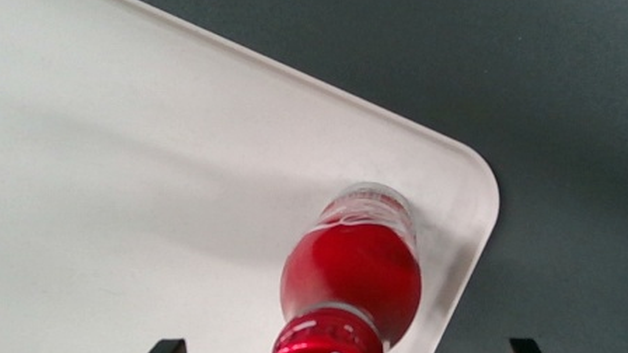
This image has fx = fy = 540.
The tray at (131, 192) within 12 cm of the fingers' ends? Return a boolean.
false
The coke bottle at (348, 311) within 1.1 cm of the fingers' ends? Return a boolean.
false
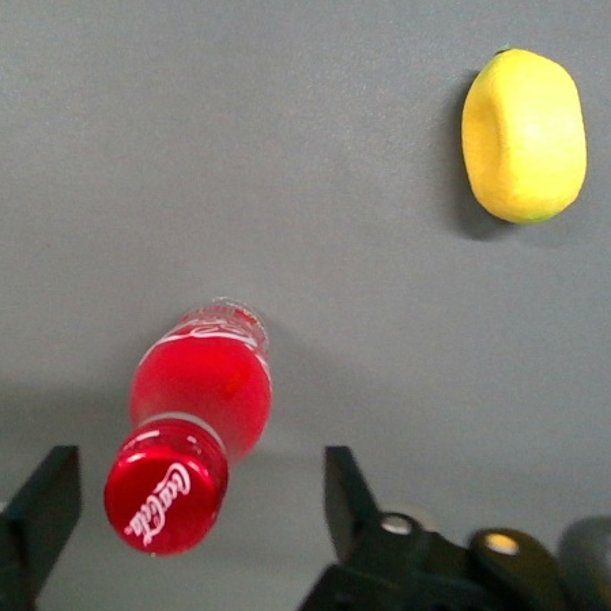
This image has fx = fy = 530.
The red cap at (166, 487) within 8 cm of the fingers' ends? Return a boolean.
true
